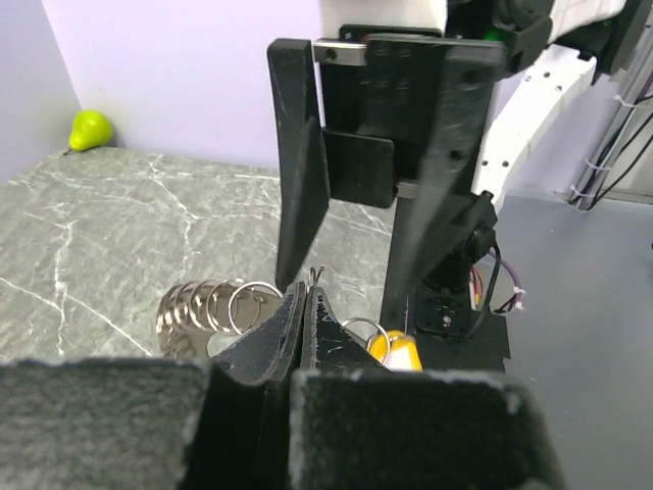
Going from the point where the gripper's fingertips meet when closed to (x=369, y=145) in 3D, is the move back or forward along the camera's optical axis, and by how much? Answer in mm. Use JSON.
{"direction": "forward", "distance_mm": 64}

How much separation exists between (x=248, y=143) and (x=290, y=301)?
739 mm

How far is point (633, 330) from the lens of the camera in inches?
19.90

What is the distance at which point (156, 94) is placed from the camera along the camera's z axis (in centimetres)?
78.2

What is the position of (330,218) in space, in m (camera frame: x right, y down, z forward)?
(0.008, -0.048, 0.669)

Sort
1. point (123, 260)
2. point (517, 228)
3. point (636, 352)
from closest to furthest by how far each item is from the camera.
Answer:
point (636, 352) → point (123, 260) → point (517, 228)

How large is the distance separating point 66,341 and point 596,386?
0.616m

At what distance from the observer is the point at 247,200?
701 mm

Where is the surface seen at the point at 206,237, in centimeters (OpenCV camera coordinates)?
(-18.5, -1.6, 62.3)

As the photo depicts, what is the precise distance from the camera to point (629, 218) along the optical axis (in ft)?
2.263

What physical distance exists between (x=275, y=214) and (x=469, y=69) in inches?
21.03

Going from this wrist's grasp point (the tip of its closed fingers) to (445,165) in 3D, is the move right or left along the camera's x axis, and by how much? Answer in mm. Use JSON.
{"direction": "right", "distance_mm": 58}

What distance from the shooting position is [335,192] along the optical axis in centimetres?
25.0

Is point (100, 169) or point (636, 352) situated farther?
point (100, 169)

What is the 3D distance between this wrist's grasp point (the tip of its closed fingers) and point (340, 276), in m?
0.420

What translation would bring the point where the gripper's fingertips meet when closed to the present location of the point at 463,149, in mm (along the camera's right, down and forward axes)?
(65, -59, 21)

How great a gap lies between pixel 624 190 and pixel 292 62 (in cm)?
80.4

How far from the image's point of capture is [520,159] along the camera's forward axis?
17.51 inches

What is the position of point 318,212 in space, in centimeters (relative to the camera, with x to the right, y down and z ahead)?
(-0.4, -1.9, 22.2)

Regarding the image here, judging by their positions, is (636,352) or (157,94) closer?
(636,352)

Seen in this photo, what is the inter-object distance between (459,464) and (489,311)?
535mm

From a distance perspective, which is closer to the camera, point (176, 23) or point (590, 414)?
point (590, 414)

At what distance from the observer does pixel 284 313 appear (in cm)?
11.3

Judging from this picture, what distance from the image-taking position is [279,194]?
28.29 inches

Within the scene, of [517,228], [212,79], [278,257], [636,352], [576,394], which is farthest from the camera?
[212,79]

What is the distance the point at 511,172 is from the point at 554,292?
0.215m

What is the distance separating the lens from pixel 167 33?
2.304 ft
